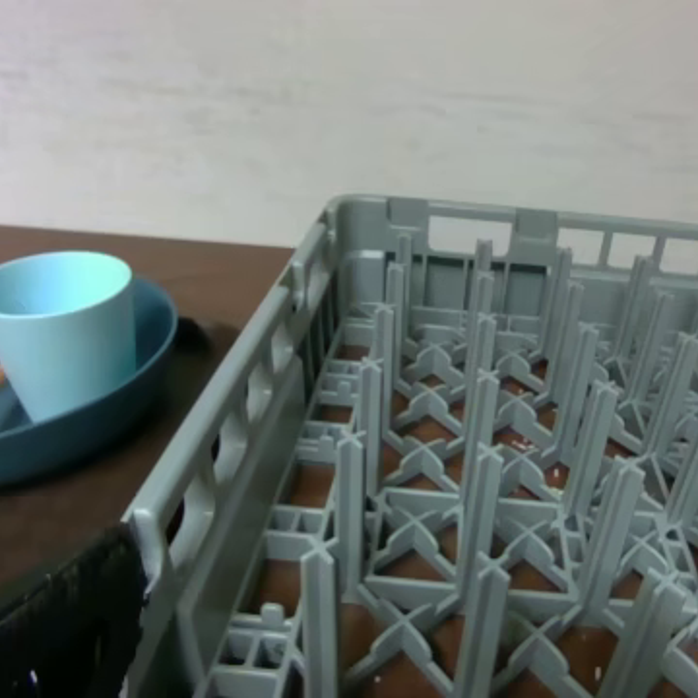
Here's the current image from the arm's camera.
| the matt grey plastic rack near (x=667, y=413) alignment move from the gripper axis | Right by 12.6 centimeters and down by 10.9 centimeters |
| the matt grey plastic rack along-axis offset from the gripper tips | 23.3 centimeters |
